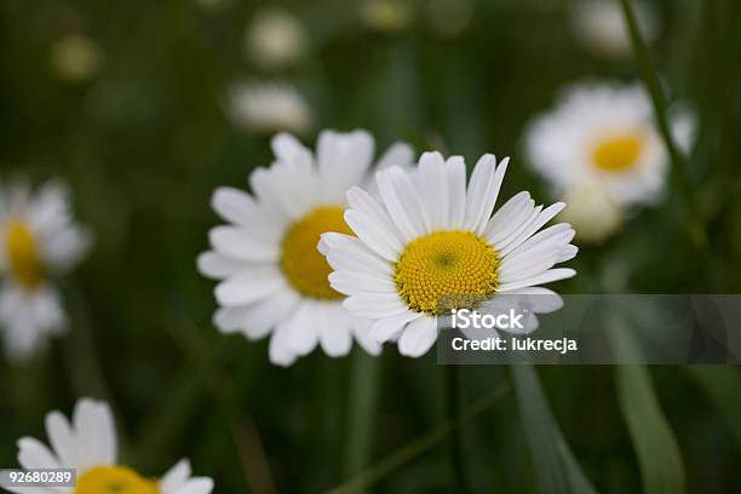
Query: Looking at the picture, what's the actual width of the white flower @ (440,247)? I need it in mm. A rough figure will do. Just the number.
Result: 43
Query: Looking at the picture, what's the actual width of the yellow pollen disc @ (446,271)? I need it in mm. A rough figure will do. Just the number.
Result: 18
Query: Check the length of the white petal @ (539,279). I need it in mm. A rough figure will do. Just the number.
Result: 13
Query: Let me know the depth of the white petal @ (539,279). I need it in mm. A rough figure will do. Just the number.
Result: 228
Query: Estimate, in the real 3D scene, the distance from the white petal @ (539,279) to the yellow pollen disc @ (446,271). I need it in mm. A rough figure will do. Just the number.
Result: 22
